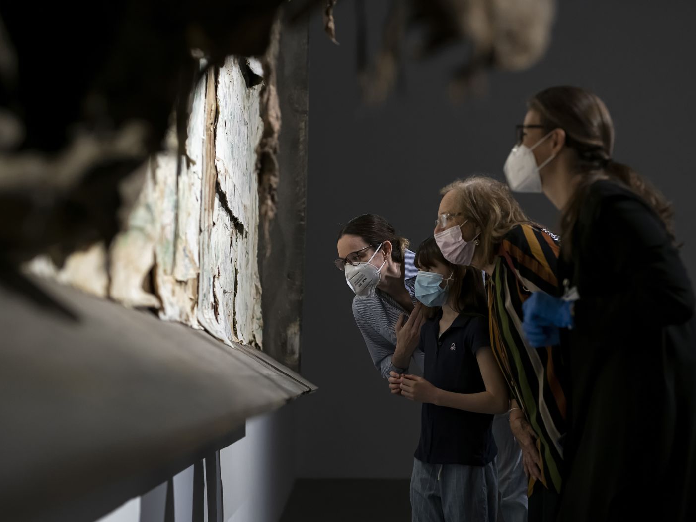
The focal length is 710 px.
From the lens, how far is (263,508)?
10.3 ft

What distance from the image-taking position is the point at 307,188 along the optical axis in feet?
20.6

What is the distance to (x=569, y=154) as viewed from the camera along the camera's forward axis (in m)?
1.38

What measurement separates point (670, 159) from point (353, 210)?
281cm

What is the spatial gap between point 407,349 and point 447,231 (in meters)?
0.64

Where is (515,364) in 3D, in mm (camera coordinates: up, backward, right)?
(-239, -1640, 389)

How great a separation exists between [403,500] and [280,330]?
291cm

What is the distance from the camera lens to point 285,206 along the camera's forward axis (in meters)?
2.54

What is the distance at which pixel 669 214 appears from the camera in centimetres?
132

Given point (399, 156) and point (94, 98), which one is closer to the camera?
point (94, 98)

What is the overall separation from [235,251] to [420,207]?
465cm

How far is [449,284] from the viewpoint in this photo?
90.5 inches

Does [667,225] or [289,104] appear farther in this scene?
[289,104]

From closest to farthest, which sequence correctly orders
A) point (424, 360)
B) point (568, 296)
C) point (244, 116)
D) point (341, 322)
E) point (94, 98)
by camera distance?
point (94, 98) < point (568, 296) < point (244, 116) < point (424, 360) < point (341, 322)

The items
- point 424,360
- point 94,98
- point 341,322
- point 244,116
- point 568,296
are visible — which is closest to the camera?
point 94,98

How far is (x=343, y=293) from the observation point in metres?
6.14

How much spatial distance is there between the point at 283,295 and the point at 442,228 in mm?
692

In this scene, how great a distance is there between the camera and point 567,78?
625 centimetres

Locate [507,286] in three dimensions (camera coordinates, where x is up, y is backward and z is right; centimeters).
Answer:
(-6, -167, 37)

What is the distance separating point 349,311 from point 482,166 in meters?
1.72

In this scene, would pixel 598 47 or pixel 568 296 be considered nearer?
pixel 568 296

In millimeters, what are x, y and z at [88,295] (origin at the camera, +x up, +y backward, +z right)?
(-28, -564, -206)

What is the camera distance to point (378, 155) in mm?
6280
